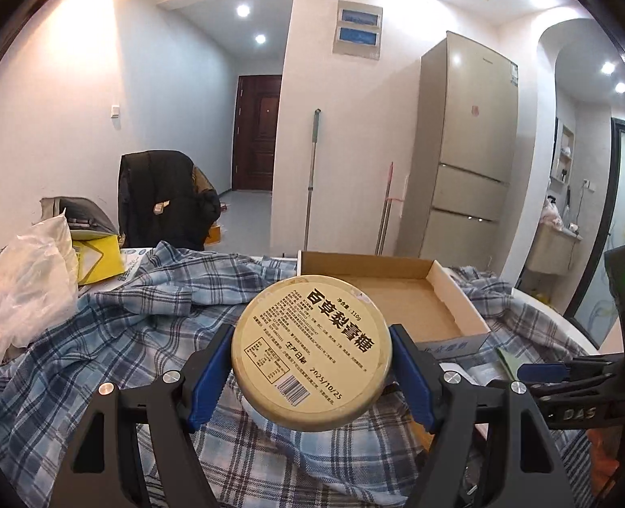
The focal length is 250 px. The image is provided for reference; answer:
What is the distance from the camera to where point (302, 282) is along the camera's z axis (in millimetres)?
111

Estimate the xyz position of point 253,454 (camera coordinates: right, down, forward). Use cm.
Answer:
(-4.6, 15.6, 14.2)

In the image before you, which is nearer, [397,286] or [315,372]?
[315,372]

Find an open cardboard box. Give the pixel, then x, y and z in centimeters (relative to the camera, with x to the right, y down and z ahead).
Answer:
(397, 299), at (12.8, 6.9, 35.6)

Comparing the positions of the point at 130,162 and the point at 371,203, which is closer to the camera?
the point at 130,162

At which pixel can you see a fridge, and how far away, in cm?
(465, 150), 105.2 cm

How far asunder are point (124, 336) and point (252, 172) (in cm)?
428.8

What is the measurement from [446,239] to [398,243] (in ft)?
1.552

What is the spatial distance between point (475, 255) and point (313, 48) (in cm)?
172.3

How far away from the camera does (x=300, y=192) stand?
1.684 meters

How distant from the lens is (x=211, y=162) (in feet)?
10.724

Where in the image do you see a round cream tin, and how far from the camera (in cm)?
[312, 352], 9.2 cm

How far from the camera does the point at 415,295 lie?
370 mm

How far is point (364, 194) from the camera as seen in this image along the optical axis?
166.2cm

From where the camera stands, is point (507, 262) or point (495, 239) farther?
point (507, 262)

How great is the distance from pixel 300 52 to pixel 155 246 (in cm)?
157.6

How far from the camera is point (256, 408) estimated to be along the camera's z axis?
82 mm

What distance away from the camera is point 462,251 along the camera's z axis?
1.299 metres

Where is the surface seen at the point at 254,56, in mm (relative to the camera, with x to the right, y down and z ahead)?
(-948, -3283, 3070)

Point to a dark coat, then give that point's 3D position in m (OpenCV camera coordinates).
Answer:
[163,194], at (-0.843, -0.341, 1.194)

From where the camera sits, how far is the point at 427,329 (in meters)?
0.301

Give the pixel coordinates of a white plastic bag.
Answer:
(30, 283)
